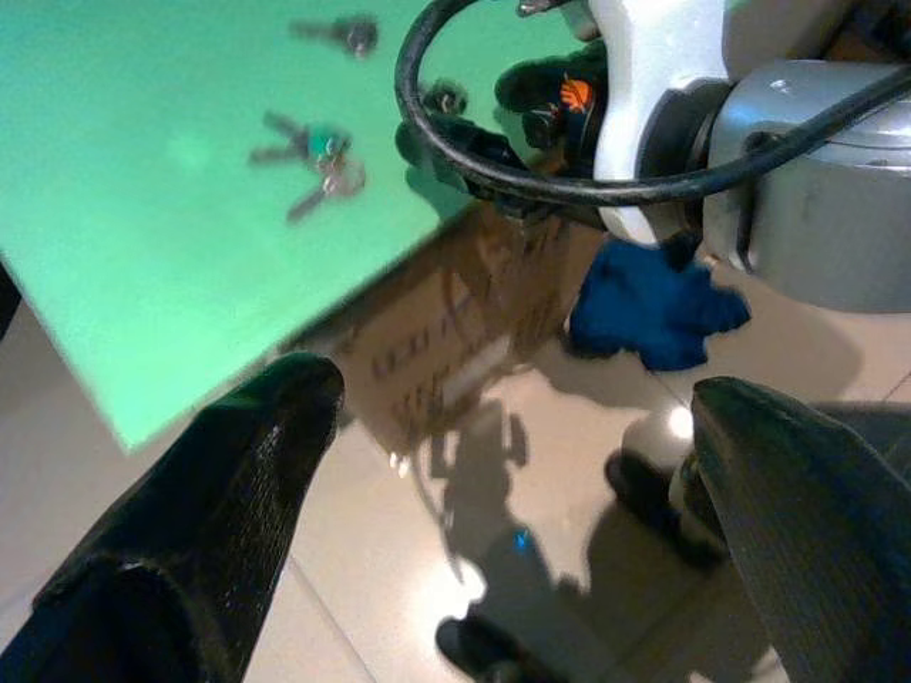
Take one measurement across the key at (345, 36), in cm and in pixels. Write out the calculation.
Physical size: about 4.8 cm
Opposite edges: (296, 36), (377, 36)
Size in the image = 377 - 296 = 81 px
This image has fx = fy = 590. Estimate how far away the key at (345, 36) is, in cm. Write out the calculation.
Distance from the camera = focal length * physical size / size in the image = 590 * 4.8 / 81 = 35.0 cm
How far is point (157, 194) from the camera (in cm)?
30.3
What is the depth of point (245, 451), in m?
0.070
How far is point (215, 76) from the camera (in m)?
0.329
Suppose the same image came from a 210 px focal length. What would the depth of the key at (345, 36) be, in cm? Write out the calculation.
Distance from the camera = focal length * physical size / size in the image = 210 * 4.8 / 81 = 12.4 cm
